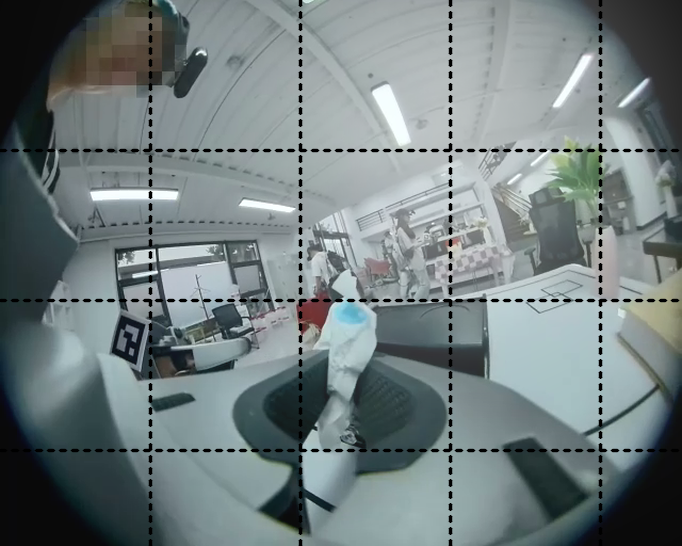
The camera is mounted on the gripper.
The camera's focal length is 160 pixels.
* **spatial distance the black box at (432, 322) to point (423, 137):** 3.65 m.
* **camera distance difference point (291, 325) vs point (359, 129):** 1.79 m.
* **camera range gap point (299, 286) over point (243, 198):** 2.32 m.
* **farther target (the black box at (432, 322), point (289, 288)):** Point (289, 288).
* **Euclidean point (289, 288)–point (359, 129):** 3.99 m.
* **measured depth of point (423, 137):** 2.33 m.
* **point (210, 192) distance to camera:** 2.25 m.
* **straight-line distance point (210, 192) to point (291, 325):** 3.36 m.
